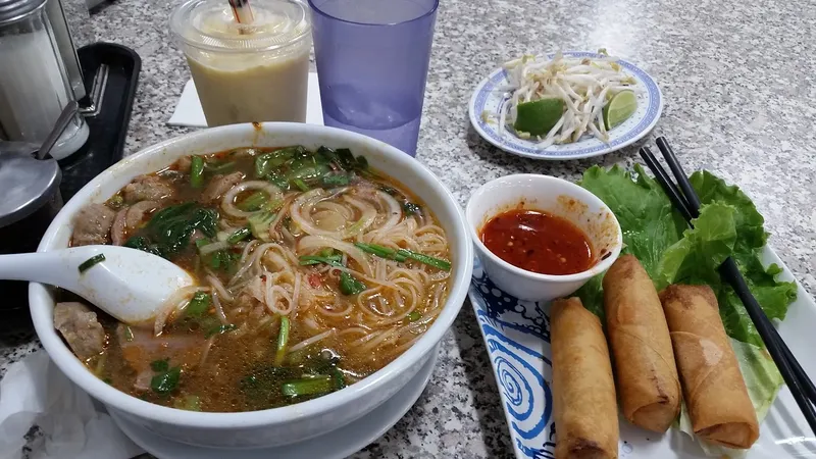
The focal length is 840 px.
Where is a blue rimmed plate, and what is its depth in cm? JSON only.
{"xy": [587, 142], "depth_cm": 60.0}
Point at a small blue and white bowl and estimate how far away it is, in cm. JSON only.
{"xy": [551, 204], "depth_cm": 51.8}
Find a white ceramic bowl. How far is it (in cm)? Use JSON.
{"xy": [292, 414], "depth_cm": 34.6}
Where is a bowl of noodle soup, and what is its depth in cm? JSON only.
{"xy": [265, 283], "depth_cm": 42.0}
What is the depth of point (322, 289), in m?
0.426
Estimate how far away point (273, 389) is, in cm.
38.2
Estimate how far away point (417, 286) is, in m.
0.427
